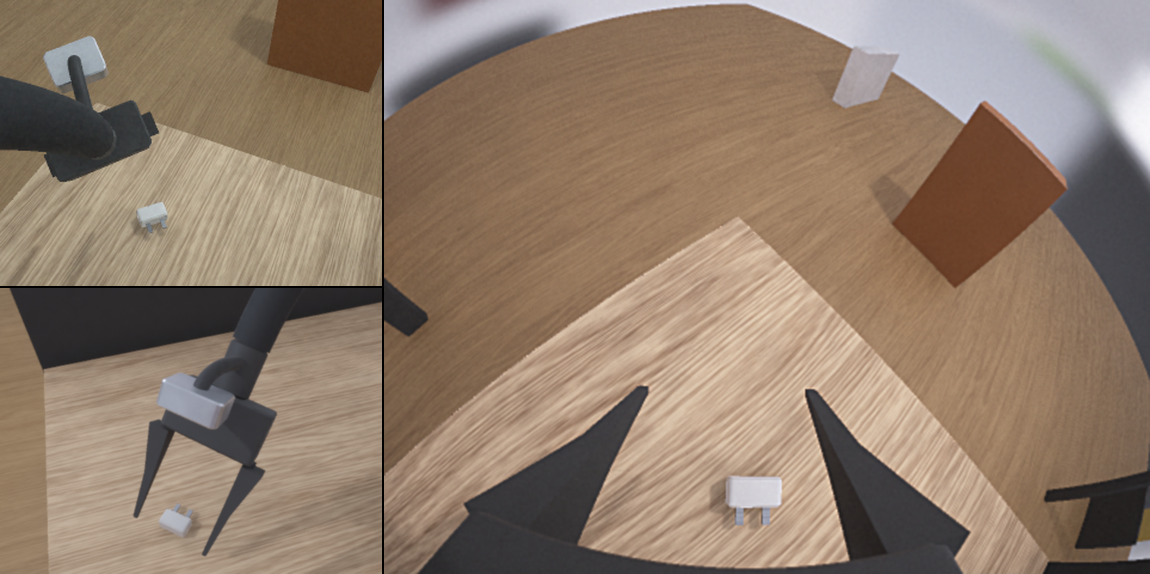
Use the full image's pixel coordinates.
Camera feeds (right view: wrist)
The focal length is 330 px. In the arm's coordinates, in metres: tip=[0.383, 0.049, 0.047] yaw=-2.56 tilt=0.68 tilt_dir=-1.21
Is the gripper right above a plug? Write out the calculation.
Plug: at (752, 495)
Spot straight below the gripper: (710, 415)
Offset right in the picture ≈ 0.036 m
Offset up in the picture ≈ -0.068 m
Picture right, in the arm's axes = (cos(yaw), sin(yaw)) = (cos(-2.56), sin(-2.56)) = (-0.836, -0.549)
Picture up, in the arm's axes = (-sin(yaw), cos(yaw)) = (0.549, -0.836)
Move = offset right × picture right + offset up × picture up = 0.036 × (-0.836, -0.549) + (-0.068) × (0.549, -0.836) = (-0.067, 0.037) m
Target = tip + move = (0.383, 0.049) + (-0.067, 0.037) = (0.316, 0.086) m
Length of the move = √((-0.067)² + 0.037²) = 0.077 m
Lined up (within 0.02 m)? 0.077 ≥ 0.02, so no
